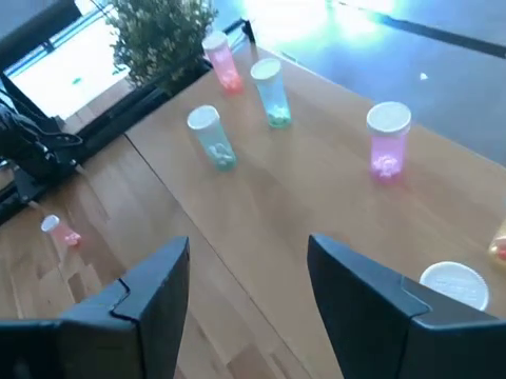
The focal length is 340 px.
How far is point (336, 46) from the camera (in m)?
1.888
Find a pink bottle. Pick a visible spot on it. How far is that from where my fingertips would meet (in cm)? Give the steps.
Where the fingertips would meet: at (255, 247), depth ≈ 10.9 cm
Pink bottle: at (216, 45), depth ≈ 34.1 cm
Forward = object depth − fingertip depth = 34.1 − 10.9 = 23.2 cm
Right of the fingertips ≈ -1.6 cm
Down from the fingertips ≈ -16.3 cm
Total distance = √(forward² + right² + down²) = √(23.2² + (-1.6)² + (-16.3)²) = 28.4 cm
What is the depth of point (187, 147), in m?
0.362
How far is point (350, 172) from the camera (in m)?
0.278
